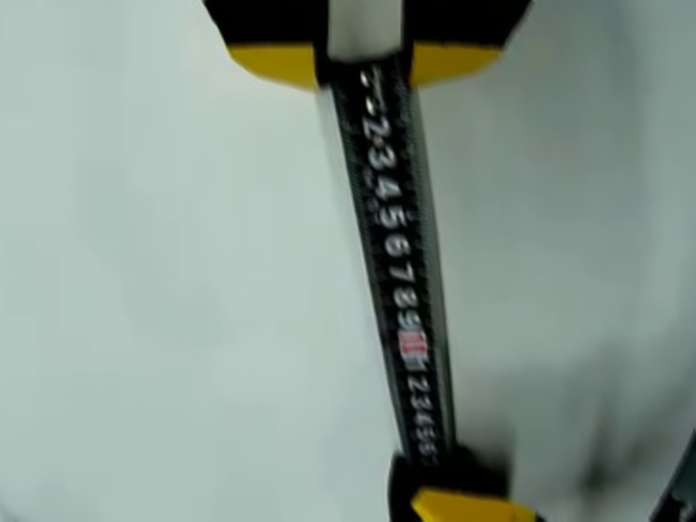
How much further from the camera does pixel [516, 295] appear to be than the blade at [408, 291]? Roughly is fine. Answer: Looks like 1 in.
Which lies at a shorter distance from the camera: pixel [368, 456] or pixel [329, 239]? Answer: Pixel [329, 239], I think.
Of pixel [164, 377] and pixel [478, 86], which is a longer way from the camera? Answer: Farther: pixel [164, 377]
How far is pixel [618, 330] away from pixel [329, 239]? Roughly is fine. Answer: I'd say 6 in.
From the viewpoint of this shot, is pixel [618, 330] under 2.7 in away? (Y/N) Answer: N
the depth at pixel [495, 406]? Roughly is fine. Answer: Roughly 7 in.
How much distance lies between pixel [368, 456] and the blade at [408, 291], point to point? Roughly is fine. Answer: Looks like 4 in.
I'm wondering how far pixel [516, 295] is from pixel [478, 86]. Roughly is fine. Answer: Around 3 in, point to point.
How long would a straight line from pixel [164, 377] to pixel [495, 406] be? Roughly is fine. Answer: I get 6 in.
